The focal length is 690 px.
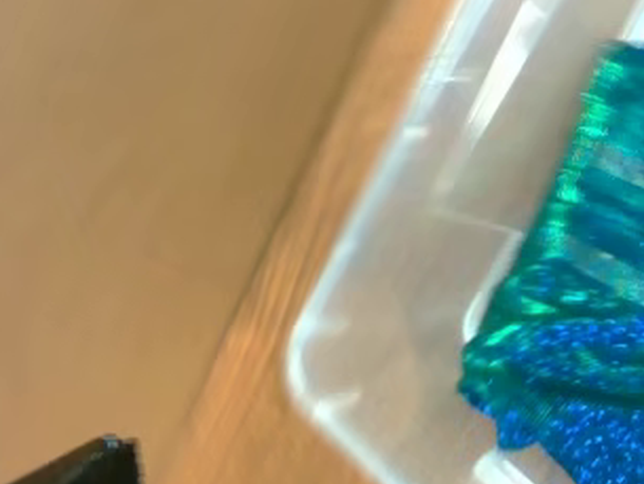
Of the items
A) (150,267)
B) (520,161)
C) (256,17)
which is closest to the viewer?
(520,161)

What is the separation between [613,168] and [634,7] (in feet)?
0.30

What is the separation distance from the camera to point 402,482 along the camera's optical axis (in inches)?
11.12

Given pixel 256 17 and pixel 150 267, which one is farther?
pixel 150 267

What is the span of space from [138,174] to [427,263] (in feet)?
0.59

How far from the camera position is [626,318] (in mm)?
283

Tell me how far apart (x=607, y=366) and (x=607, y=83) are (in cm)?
13.4

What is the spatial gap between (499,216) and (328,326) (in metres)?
0.11

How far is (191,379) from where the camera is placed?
557 mm

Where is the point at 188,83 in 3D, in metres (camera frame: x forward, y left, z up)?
(0.398, 0.071, 0.087)

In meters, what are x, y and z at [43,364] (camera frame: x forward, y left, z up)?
(0.453, 0.164, -0.074)

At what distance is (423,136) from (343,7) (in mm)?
191

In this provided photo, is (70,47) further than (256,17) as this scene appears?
No

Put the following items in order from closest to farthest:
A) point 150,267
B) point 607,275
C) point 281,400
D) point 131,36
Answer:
point 607,275, point 131,36, point 150,267, point 281,400

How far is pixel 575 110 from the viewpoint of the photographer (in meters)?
0.34

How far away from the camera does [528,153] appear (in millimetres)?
332

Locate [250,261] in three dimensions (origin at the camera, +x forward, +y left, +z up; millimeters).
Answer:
(520, 49, -14)

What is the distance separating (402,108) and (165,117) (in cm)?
14.5

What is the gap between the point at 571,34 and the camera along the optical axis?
0.30 meters

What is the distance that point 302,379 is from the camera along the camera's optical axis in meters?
0.32

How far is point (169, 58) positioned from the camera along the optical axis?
0.38 metres

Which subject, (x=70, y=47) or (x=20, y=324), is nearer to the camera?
(x=70, y=47)

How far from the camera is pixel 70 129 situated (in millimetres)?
374
